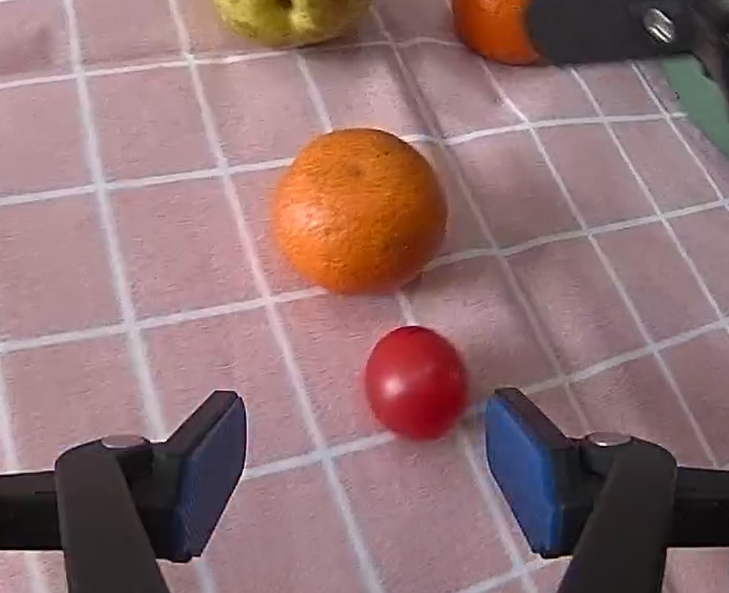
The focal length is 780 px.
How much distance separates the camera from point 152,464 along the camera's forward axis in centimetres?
10.5

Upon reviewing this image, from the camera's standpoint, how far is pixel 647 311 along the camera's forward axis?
10.05 inches

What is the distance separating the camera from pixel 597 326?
9.70 inches

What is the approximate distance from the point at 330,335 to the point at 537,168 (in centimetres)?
10.7

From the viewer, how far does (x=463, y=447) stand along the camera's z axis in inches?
8.41

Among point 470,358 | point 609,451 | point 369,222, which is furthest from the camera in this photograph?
point 470,358

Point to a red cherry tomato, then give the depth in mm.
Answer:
[414, 382], 198 mm

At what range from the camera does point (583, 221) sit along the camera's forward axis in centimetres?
26.9

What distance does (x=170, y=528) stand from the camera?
0.322 ft

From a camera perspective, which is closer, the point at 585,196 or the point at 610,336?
the point at 610,336

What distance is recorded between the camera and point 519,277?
249 mm

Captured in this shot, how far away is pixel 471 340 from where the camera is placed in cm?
23.2

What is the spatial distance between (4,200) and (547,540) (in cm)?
18.3

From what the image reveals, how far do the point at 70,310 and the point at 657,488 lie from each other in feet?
0.54

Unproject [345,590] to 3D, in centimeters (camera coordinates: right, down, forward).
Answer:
(-0.5, 7.3, 18.6)

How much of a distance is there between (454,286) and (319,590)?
0.10 m

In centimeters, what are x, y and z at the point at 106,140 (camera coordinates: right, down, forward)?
(-8.2, -4.8, 23.5)

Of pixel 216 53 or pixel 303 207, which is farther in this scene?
pixel 216 53
